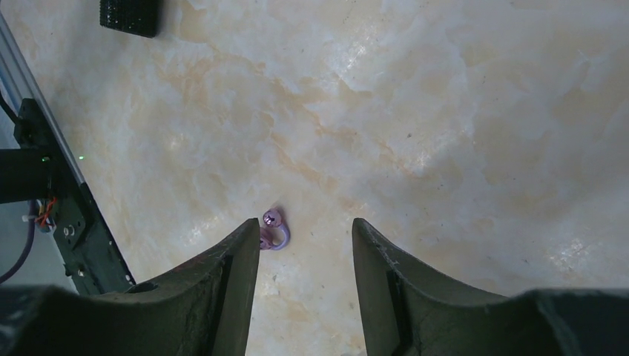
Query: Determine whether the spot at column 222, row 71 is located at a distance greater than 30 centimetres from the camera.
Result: No
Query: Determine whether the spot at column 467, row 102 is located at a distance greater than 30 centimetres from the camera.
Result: No
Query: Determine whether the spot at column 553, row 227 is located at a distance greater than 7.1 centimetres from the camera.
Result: Yes
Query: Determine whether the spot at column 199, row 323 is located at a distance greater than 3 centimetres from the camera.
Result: Yes
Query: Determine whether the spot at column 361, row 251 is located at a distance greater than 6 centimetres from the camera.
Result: Yes
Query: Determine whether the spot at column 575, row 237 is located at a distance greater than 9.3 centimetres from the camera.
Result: Yes
